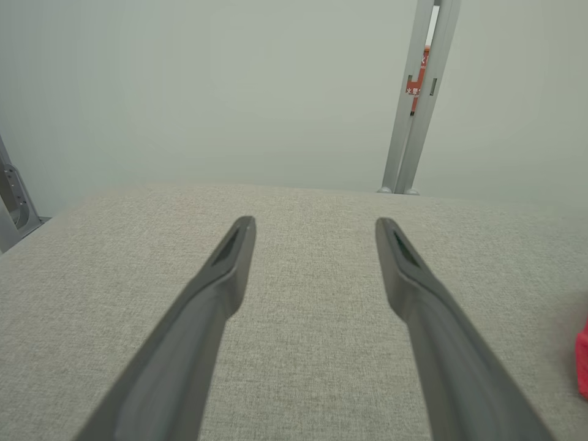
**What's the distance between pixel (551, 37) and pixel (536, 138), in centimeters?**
~20.7 centimeters.

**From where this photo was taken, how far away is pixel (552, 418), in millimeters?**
~177 millimeters.

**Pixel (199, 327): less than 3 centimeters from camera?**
No.

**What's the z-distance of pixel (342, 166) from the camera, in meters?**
~0.721 meters.

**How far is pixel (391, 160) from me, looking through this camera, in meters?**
~0.706 meters.

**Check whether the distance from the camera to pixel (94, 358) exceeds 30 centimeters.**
No.

